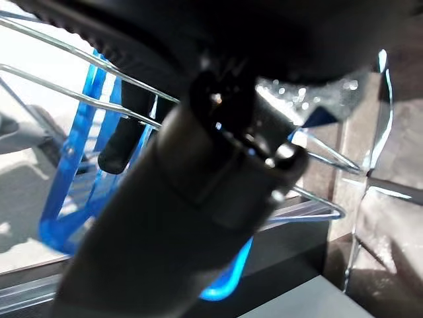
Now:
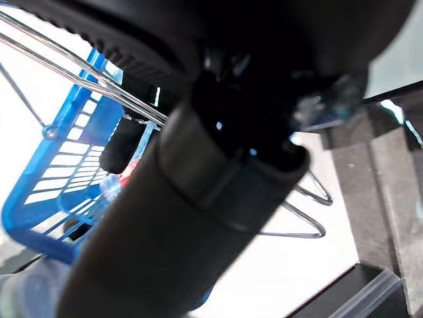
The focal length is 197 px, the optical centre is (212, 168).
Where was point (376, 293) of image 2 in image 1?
[306, 211]
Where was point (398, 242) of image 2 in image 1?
[339, 179]
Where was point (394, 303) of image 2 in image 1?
[318, 224]
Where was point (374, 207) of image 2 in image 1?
[331, 140]
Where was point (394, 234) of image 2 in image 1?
[339, 171]
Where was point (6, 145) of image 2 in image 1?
out of view
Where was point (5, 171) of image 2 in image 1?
out of view
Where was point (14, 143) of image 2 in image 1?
out of view
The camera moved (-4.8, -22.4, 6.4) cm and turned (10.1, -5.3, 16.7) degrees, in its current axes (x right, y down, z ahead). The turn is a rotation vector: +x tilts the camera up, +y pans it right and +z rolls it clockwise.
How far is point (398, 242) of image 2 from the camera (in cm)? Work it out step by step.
Same point in image 1: (339, 179)
Lens distortion: small
With the camera's turn undone = (339, 179) rotated by (-10.1, 5.3, -16.7) degrees = (370, 173)
Parallax in y = 173 − 242 = -69 px
Pixels from centre = 173 − 168 = 5 px
Depth = (focal length × move down − pixels from centre × move ahead) / parallax = (197 × (-22.4) − 5 × 6.4) / (-69) = (-4412.8 − 32) / (-69) = -4444.8 / (-69) = 64.4 cm
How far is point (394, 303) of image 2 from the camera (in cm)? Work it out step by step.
Same point in image 1: (318, 224)
Lens distortion: too large to triangulate
Depth by eye ≈ 60.1 cm
